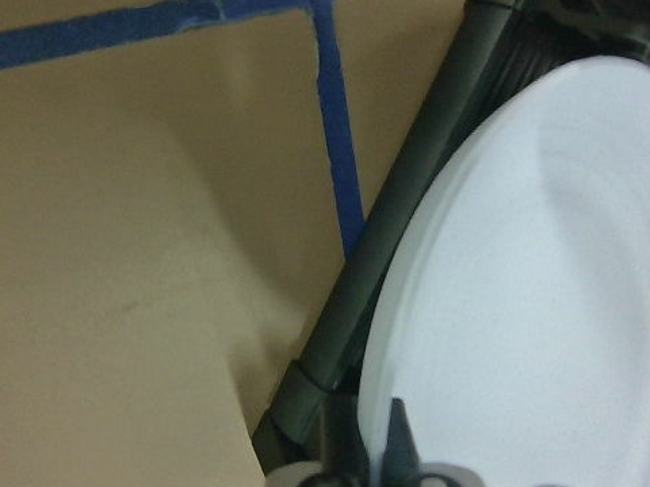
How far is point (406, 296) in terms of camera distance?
0.493ft

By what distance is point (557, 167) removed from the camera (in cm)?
19.0

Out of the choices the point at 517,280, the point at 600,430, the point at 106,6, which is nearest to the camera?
the point at 106,6

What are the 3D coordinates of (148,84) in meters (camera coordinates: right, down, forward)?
(-0.054, -0.048, 0.188)

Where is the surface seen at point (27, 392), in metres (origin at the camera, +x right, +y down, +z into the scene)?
(-0.099, 0.050, 0.211)

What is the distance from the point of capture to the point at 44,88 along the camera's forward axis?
0.177 m

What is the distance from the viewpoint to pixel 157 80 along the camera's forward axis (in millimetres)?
188

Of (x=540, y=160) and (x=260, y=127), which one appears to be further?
(x=260, y=127)

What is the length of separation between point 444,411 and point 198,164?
108 millimetres

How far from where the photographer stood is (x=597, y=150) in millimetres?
193

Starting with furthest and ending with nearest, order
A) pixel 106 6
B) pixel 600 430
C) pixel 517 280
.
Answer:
pixel 600 430 → pixel 517 280 → pixel 106 6

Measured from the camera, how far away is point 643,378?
23.5 cm

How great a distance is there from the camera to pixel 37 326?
20.3 cm

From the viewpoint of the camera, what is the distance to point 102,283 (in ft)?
0.675

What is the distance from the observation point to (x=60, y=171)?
187mm

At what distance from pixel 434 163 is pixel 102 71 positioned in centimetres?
11.1

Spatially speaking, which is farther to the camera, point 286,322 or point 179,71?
point 286,322

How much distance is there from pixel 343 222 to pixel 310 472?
4.60 inches

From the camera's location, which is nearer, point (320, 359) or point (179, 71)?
point (179, 71)

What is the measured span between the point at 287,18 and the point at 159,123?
0.053 meters

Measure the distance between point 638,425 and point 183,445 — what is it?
0.169 meters

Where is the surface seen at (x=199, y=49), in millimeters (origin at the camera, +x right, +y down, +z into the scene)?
(-38, -60, 189)

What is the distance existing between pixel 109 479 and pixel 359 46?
181mm
